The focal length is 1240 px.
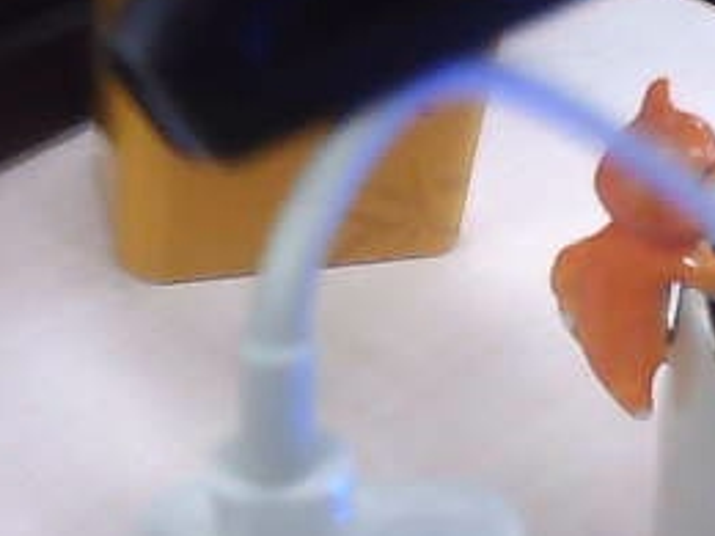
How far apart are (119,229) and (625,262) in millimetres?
133

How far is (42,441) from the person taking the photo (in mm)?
252

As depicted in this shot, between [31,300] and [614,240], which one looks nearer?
[614,240]

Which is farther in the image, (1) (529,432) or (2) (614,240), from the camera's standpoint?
(1) (529,432)

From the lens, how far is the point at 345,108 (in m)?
0.089

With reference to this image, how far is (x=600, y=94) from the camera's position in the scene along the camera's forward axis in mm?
370

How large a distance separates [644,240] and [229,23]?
0.120 metres

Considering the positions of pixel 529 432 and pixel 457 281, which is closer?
pixel 529 432

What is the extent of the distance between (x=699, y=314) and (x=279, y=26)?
0.394ft

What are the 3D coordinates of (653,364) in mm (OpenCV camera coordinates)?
(48, 16, 201)

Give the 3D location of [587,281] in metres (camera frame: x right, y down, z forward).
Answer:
(0.038, 0.002, 0.202)

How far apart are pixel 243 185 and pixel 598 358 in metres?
0.100

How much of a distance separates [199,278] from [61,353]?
37 millimetres

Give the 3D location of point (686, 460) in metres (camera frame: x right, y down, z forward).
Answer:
(0.052, 0.030, 0.197)

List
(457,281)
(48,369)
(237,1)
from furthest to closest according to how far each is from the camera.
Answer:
(457,281) → (48,369) → (237,1)

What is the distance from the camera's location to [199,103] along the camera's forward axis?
0.277ft

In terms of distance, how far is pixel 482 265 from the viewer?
0.305 m

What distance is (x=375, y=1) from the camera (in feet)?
0.291

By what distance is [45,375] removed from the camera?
0.264 meters

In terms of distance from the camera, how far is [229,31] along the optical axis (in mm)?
84

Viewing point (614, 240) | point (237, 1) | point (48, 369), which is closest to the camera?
point (237, 1)

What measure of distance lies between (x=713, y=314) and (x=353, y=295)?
11.8 centimetres

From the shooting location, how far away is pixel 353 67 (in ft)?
0.290
